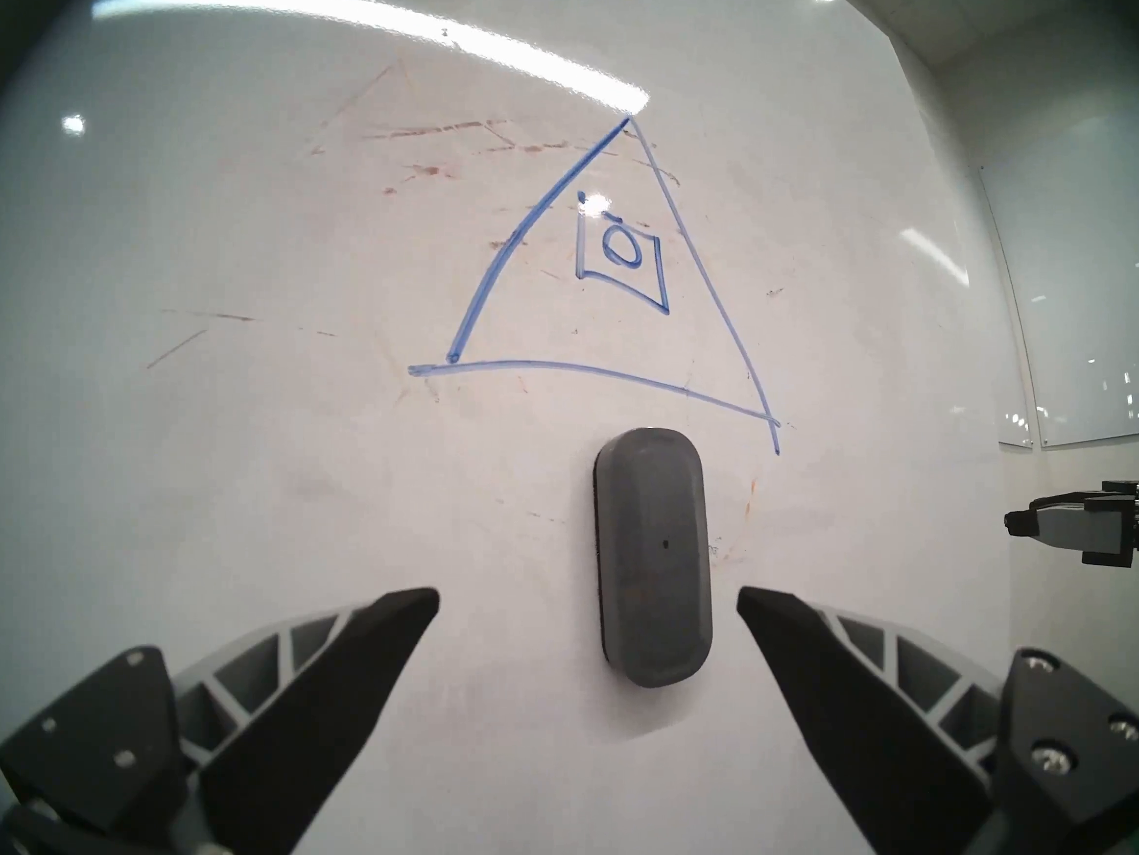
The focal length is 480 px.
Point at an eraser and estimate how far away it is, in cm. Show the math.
Position in the image: (652, 561)
Endpoints: (645, 427), (660, 686)
Size in pixels = √((660 - 645)² + (686 - 427)²) = 259 px
Actual size ≈ 12.3 cm
Depth = focal length · actual size / size in pixels = 480 · 12.3 / 259 = 22.8 cm
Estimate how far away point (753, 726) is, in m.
0.273
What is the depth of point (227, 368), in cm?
16.6
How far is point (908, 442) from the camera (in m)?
0.407
